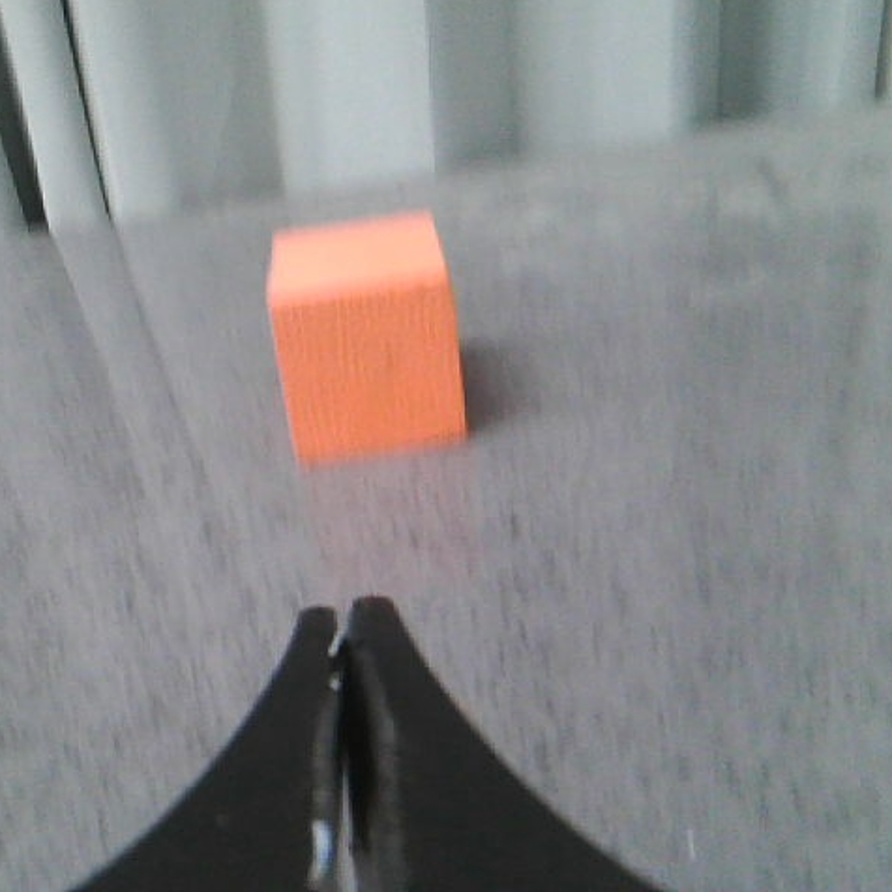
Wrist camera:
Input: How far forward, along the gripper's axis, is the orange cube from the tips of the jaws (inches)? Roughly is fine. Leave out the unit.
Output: 7
